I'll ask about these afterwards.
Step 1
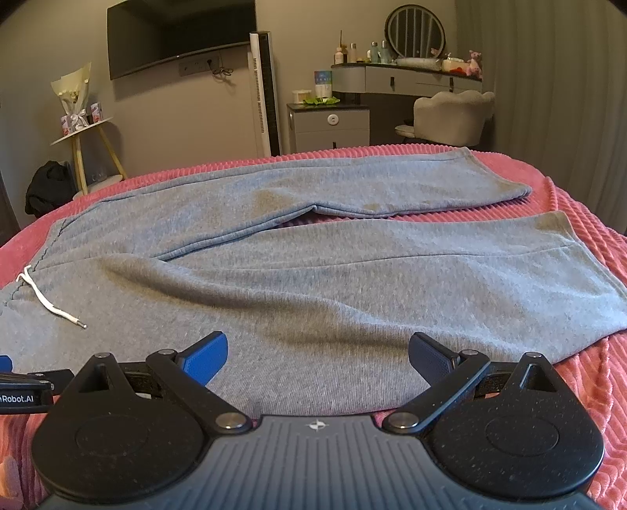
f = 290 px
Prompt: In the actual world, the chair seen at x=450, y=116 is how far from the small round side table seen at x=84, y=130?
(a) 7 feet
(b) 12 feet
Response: a

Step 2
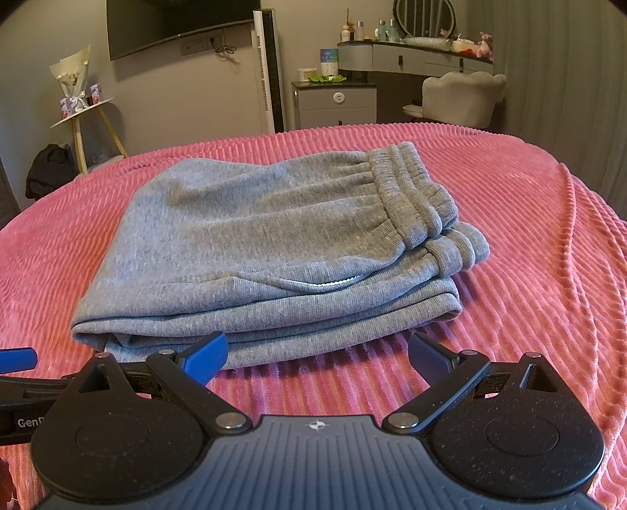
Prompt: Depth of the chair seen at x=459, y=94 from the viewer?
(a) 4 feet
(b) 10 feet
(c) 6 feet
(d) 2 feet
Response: a

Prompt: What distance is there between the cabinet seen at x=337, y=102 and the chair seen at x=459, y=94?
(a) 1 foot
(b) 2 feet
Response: b

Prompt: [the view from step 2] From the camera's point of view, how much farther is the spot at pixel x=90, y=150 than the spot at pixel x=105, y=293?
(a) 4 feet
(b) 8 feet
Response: a

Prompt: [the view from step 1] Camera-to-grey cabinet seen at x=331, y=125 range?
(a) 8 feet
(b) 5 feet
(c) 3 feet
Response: b

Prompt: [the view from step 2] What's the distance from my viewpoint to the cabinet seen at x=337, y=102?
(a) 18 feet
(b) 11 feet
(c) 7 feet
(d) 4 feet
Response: d

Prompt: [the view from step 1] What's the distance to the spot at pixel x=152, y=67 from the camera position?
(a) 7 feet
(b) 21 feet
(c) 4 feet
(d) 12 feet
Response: c

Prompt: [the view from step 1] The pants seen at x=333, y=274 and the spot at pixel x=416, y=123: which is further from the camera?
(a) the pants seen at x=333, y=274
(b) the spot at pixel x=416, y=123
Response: b

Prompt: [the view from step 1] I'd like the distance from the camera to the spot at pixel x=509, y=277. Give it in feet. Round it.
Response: 1 foot

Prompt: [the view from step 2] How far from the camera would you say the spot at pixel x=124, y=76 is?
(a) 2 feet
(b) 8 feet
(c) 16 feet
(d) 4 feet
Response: d

